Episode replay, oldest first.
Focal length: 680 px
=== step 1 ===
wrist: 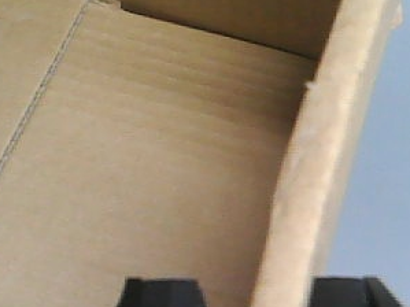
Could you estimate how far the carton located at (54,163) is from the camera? Its depth is about 316 millimetres.
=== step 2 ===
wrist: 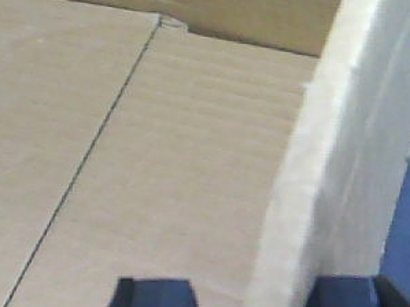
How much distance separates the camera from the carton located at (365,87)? That's 106 millimetres.
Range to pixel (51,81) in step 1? 335 millimetres or so.
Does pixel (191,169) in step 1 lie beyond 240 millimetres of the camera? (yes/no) yes
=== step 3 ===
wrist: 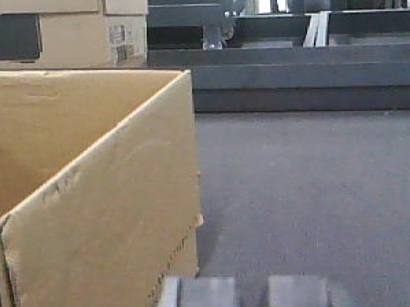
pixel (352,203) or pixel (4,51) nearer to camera The closer one is pixel (352,203).
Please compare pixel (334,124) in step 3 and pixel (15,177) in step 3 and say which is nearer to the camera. Pixel (15,177) in step 3 is in front.
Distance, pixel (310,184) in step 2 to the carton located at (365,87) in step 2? Just about 24 millimetres.
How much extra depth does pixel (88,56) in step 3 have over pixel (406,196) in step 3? 351 millimetres farther.
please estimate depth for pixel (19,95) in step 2 That's 370 millimetres.
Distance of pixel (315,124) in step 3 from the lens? Its depth is about 1001 millimetres.
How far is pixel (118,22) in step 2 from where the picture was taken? Pixel (118,22) in step 2 sits about 380 millimetres away.
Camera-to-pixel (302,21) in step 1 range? That's 316 millimetres.
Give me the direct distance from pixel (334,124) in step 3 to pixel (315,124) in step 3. Somewhere around 26 millimetres.
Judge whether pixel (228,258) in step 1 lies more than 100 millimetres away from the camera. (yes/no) yes
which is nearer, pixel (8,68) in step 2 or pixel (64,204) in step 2 Pixel (64,204) in step 2 is nearer.
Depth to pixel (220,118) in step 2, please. It's 338 millimetres away.
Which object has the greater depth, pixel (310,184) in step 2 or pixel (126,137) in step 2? Farther: pixel (126,137) in step 2
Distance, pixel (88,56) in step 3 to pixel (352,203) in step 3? Approximately 547 millimetres.
